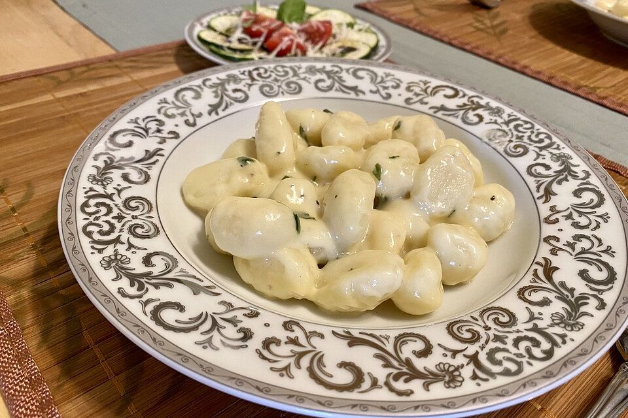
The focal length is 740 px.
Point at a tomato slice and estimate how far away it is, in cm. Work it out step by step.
Position in the image: (285, 43)
Edge pixels: (266, 40), (307, 48)
Size in pixels = sqrt((307 - 266)^2 + (48 - 40)^2) = 42 px
Physical size ≈ 3.7 cm
Depth = focal length * physical size / size in pixels = 740 * 3.7 / 42 = 65.2 cm
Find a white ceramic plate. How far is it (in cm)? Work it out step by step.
Position in the image: (214, 57)
Edge pixels: (184, 32), (390, 44)
Size in pixels = sqrt((390 - 184)^2 + (44 - 32)^2) = 206 px
Physical size ≈ 18.8 cm
Depth = focal length * physical size / size in pixels = 740 * 18.8 / 206 = 67.5 cm
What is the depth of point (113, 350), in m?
0.416
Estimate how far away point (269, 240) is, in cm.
42.9
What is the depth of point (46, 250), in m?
0.460
